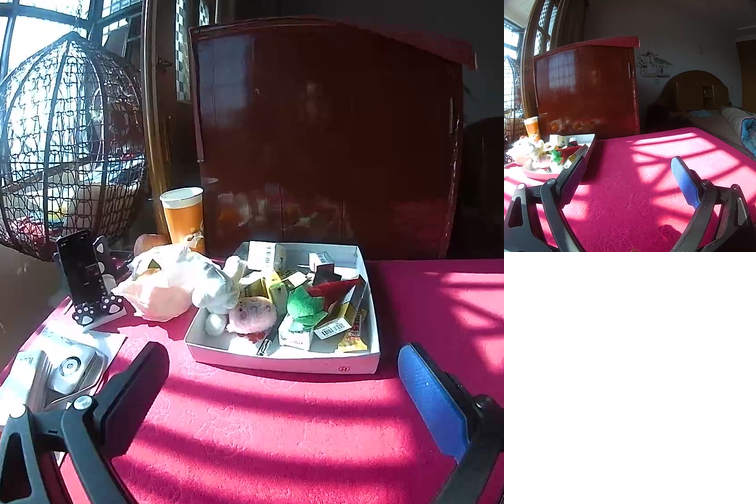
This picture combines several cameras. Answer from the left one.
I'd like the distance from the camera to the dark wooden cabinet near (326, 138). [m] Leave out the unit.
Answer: 0.488
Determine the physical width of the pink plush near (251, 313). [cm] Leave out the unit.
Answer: 7.0
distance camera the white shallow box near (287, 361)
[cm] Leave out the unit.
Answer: 31.6
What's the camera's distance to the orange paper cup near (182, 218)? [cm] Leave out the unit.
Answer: 49.6
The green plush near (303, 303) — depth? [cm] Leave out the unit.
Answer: 35.2
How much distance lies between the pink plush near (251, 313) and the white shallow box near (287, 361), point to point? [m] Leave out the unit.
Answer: 0.098
